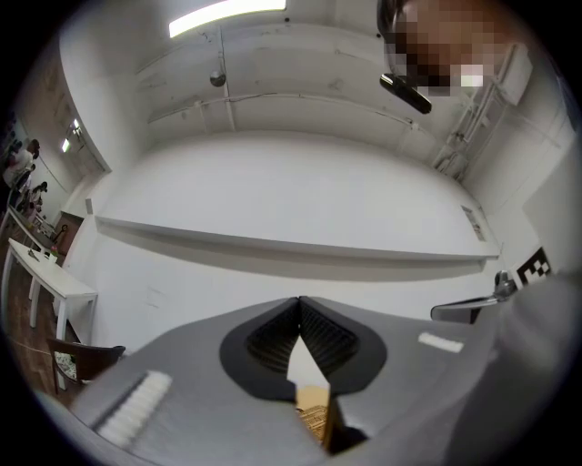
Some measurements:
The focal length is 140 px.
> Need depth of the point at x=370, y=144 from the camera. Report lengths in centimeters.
About 152.8cm
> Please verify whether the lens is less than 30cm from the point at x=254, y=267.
Nope
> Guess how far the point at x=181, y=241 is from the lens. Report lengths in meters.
About 0.835m
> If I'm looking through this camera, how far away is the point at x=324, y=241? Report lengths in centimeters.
About 72.2cm
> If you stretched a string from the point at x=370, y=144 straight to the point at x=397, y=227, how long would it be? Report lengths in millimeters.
About 1406mm
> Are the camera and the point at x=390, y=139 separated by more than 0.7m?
Yep
